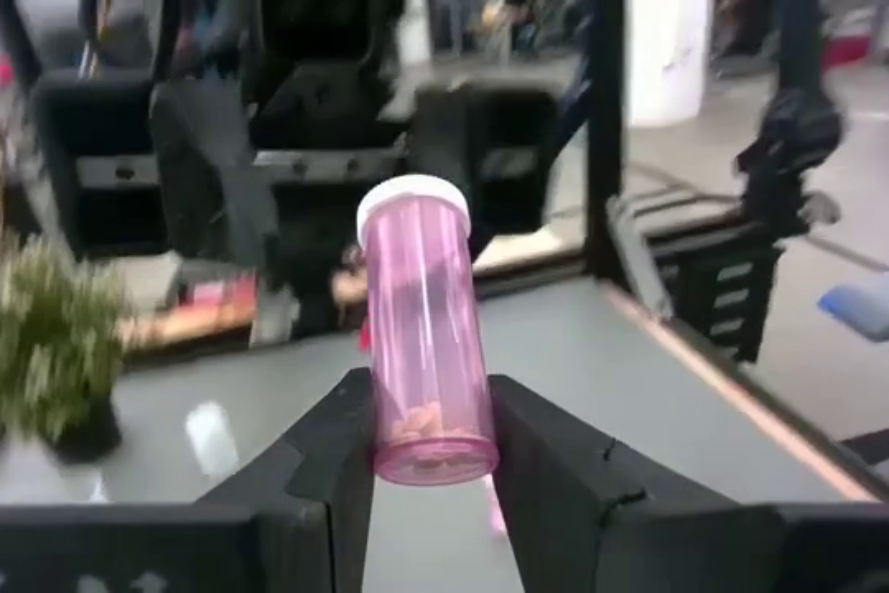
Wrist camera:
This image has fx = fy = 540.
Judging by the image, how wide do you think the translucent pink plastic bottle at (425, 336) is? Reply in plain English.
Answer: Something like 2.2 centimeters.
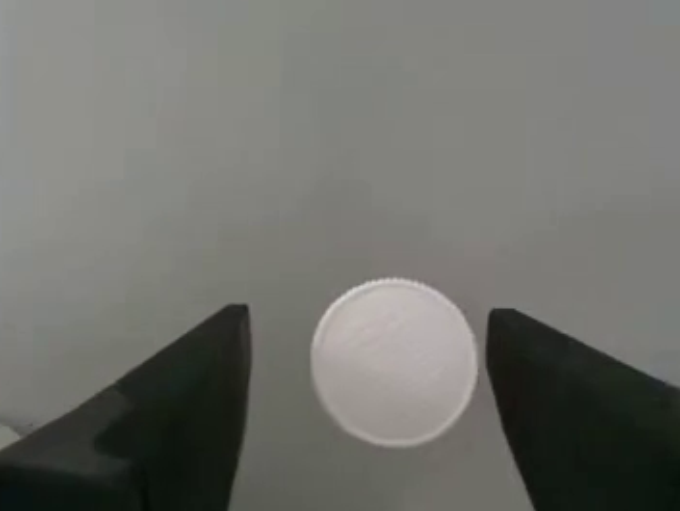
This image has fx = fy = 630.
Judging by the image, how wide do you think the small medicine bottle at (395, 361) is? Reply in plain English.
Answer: Something like 2.5 centimeters.
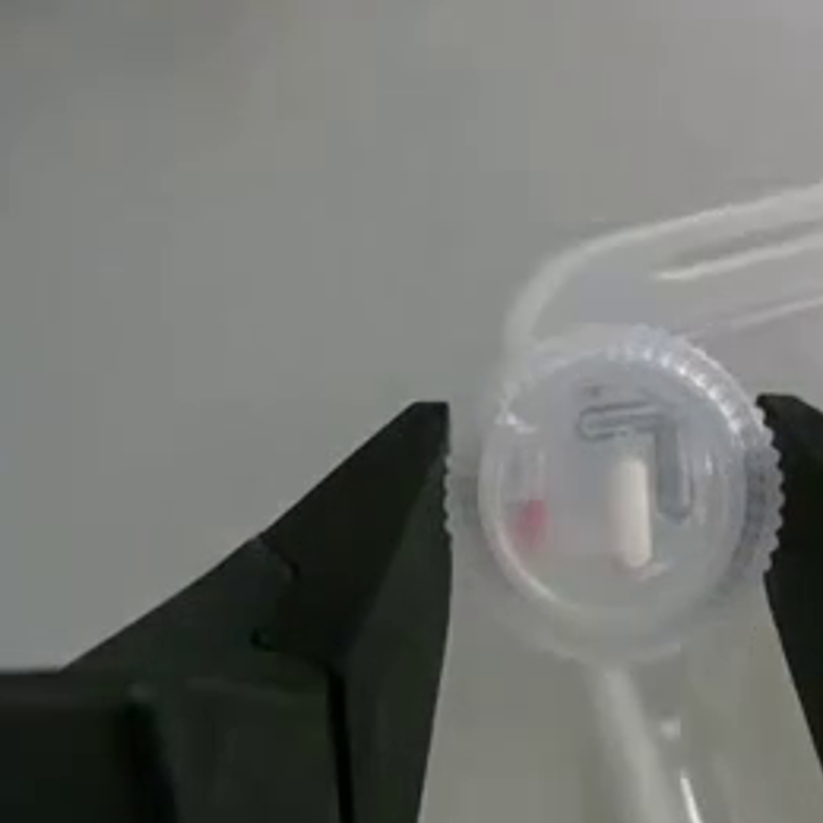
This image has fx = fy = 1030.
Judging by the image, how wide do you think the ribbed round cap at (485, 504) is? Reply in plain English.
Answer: Something like 2.8 centimeters.
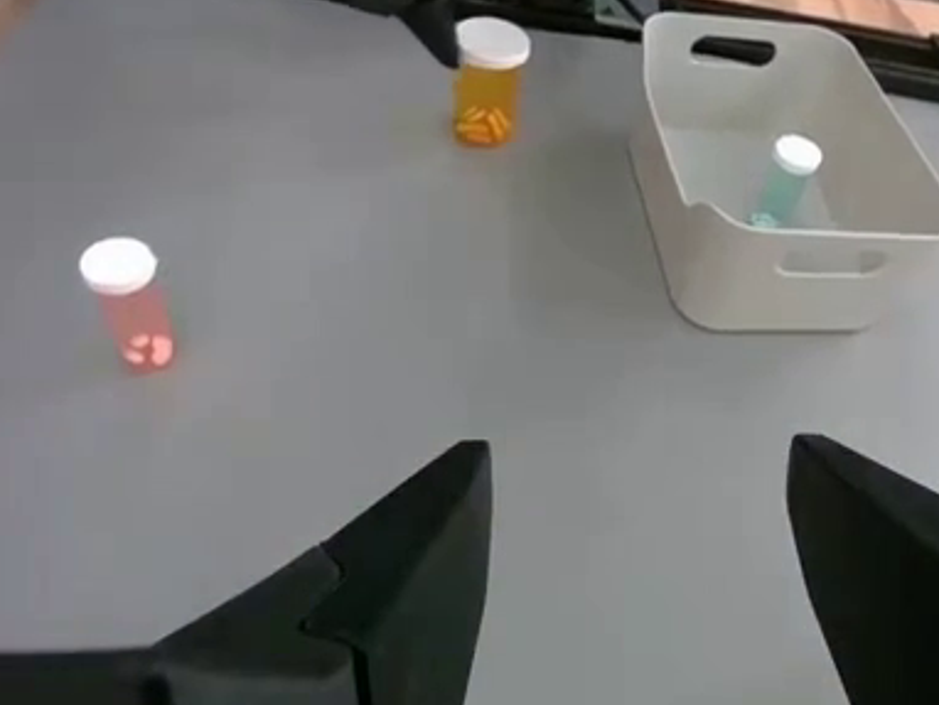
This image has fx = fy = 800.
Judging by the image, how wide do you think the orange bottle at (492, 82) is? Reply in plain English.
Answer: Something like 3.8 centimeters.
